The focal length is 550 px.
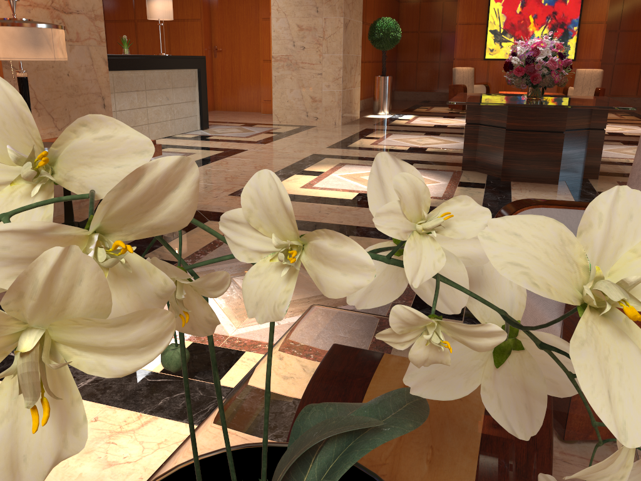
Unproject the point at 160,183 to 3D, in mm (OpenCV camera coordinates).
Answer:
(-77, -17, 268)

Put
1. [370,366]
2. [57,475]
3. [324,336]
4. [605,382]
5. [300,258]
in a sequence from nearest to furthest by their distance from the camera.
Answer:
[605,382], [300,258], [370,366], [324,336], [57,475]

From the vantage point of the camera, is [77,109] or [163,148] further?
[163,148]

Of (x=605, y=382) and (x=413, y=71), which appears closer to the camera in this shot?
(x=605, y=382)

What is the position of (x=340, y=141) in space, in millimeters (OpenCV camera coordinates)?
(278, -1077, 7816)

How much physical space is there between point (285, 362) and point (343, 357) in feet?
0.42

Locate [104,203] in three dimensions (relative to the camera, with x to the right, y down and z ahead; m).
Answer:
(-0.10, -0.01, 0.27)

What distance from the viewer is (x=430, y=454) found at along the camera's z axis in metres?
0.92

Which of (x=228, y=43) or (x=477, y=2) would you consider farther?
(x=477, y=2)

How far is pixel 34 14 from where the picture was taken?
3.68 meters

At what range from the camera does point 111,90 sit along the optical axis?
6.85m

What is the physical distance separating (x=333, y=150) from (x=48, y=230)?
687cm

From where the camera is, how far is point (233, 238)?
0.33 metres

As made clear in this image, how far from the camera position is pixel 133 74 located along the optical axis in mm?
7226

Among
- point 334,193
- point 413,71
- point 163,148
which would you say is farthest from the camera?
point 413,71

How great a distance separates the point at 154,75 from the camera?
25.2 ft

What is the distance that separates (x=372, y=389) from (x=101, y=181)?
858mm

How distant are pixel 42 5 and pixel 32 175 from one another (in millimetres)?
4031

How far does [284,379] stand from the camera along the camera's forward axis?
113 centimetres

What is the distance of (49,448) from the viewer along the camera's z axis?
274 millimetres

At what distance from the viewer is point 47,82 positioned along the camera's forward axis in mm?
3845

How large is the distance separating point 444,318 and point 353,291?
2.31 meters

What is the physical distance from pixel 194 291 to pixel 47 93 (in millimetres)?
4031
